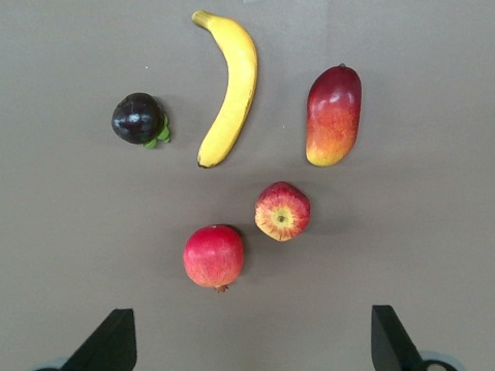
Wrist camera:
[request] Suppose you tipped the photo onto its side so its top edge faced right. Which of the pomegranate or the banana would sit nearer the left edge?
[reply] the pomegranate
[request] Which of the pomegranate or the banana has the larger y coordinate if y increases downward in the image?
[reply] the pomegranate
